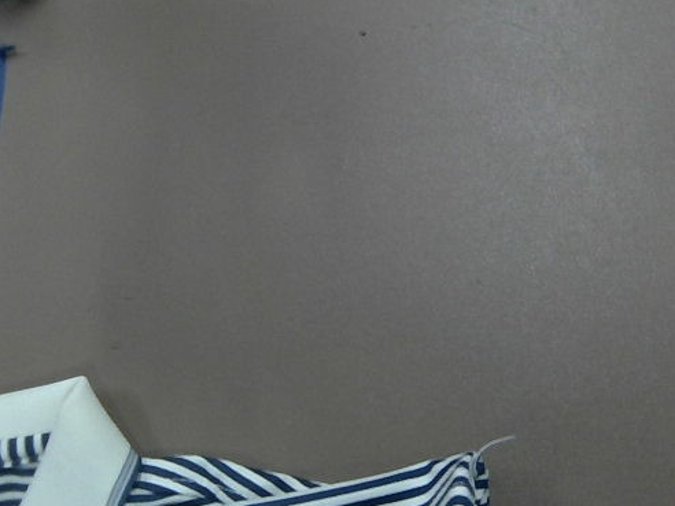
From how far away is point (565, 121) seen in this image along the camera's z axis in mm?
266

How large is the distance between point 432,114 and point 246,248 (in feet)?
0.325

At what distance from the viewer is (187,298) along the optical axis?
10.46 inches

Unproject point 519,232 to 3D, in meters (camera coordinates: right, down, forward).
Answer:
(0.072, -0.008, 0.253)

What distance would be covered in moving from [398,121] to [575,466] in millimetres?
154

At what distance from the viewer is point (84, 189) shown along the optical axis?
0.953 feet

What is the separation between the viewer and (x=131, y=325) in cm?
26.6

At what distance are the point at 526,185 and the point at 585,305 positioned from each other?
0.053m

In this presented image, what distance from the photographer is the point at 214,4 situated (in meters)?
0.313

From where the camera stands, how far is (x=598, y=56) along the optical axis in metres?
0.273

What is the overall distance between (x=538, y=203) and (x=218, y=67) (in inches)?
6.26

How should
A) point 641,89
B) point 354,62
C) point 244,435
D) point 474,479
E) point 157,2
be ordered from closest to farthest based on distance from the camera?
point 474,479 < point 244,435 < point 641,89 < point 354,62 < point 157,2

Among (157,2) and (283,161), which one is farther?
(157,2)

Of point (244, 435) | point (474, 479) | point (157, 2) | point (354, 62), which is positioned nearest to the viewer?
point (474, 479)

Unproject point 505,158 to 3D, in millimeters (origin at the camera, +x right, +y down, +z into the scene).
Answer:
(70, -39, 265)

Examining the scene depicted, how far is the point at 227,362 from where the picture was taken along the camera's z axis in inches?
10.01

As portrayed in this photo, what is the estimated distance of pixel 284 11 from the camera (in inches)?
12.03

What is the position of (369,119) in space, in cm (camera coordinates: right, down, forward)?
(1.4, -5.8, 28.0)

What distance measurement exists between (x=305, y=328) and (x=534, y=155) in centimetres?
11.8

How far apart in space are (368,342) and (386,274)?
0.028 m

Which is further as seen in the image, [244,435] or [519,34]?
[519,34]

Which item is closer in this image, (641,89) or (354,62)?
(641,89)

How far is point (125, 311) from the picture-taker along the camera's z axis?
268mm
